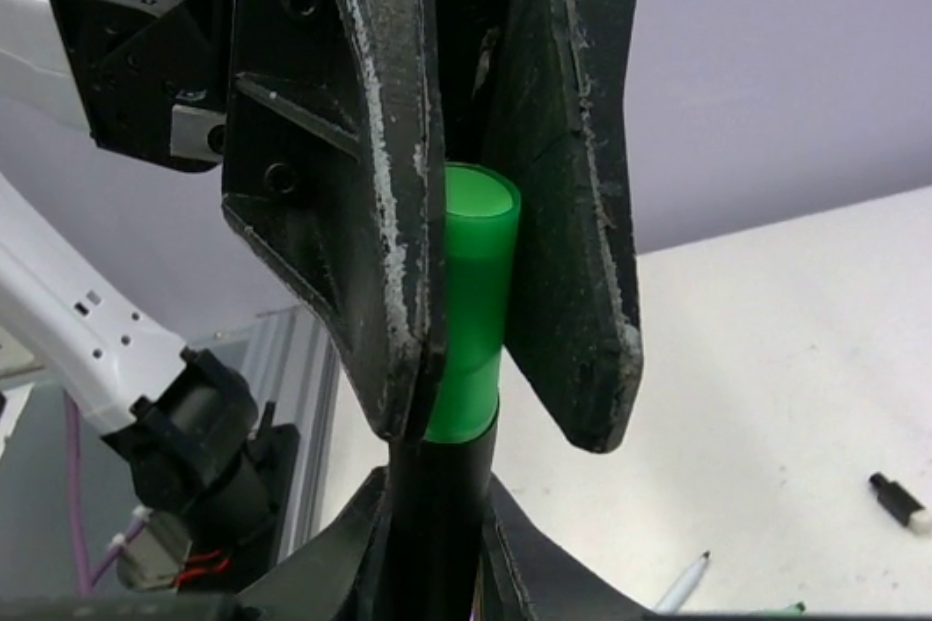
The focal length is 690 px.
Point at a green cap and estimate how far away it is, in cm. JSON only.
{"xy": [484, 203], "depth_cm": 7.7}
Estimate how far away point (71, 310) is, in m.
0.383
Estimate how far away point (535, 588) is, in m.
0.083
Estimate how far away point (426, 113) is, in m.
0.069
